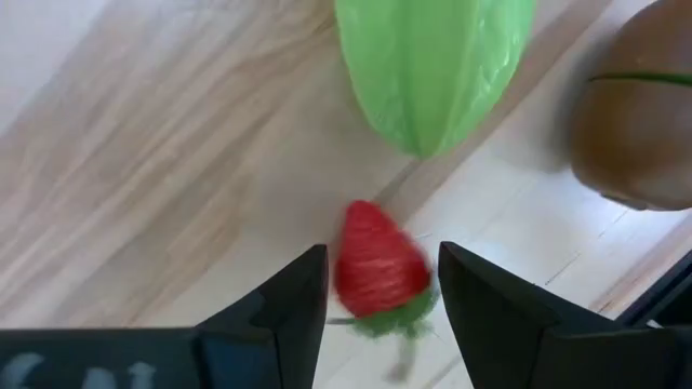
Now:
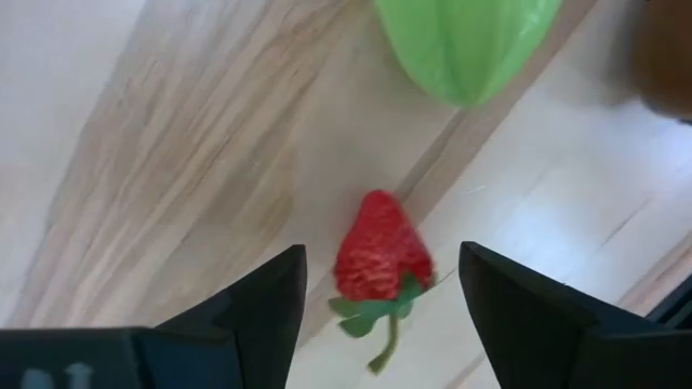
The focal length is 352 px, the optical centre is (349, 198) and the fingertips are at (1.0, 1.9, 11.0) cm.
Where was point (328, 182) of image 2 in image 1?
[281, 209]
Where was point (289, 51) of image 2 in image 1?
[254, 79]
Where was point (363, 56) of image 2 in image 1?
[327, 96]
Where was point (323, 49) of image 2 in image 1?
[288, 83]
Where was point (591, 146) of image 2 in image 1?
[531, 205]
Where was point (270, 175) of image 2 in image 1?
[221, 197]
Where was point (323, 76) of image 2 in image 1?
[284, 110]
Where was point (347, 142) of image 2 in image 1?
[304, 174]
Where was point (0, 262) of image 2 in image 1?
out of view
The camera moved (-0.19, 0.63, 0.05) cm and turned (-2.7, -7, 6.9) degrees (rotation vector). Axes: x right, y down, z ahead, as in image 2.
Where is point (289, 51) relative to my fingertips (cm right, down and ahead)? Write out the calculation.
Same point in image 1: (254, 79)
Lens distortion: small
Without the rotation = (254, 79) rotated by (2.7, 7, -6.9) degrees = (283, 73)
Shift in y = 73 - 51 = 22 px
Pixels from centre = 73 - 198 = -125 px
Depth = (focal length · move down - pixels from centre · move ahead) / shift = (352 · 0.63 - (-125) · 0.05) / 22 = (221.76 - (-6.25)) / 22 = 228.01 / 22 = 10.4 cm
Right of the camera = (x - centre x) · depth / focal length = (289 - 349) · 10.4 / 352 = -1.8 cm
Down from the camera = (y - centre y) · depth / focal length = (51 - 198) · 10.4 / 352 = -4.3 cm
From the fingertips = (right, down, depth) - fingertips = (-1.8, -4.3, 10.4) - (1.0, 1.9, 11.0) = (-2.8, -6.2, -0.6) cm
Between the fingers? no
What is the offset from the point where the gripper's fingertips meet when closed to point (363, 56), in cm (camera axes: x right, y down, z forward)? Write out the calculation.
Same point in image 1: (327, 96)
Lens distortion: small
Without the rotation = (327, 96) rotated by (2.7, 7, -6.9) degrees = (357, 79)
Shift in y = 79 - 56 = 23 px
Pixels from centre = 79 - 198 = -119 px
Depth = (focal length · move down - pixels from centre · move ahead) / shift = (352 · 0.63 - (-119) · 0.05) / 23 = (221.76 - (-5.95)) / 23 = 227.71 / 23 = 9.9 cm
Right of the camera = (x - centre x) · depth / focal length = (363 - 349) · 9.9 / 352 = 0.4 cm
Down from the camera = (y - centre y) · depth / focal length = (56 - 198) · 9.9 / 352 = -4.0 cm
From the fingertips = (right, down, depth) - fingertips = (0.4, -4.0, 9.9) - (1.0, 1.9, 11.0) = (-0.6, -5.9, -1.1) cm
Between the fingers? no
